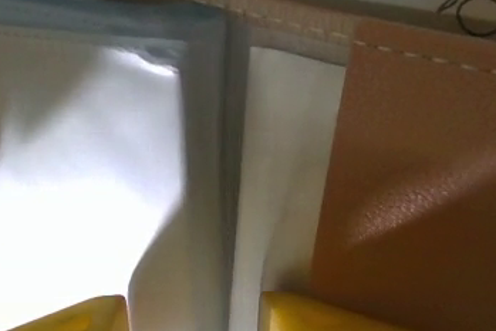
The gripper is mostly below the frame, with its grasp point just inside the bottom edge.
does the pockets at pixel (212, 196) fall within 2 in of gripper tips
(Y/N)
Y

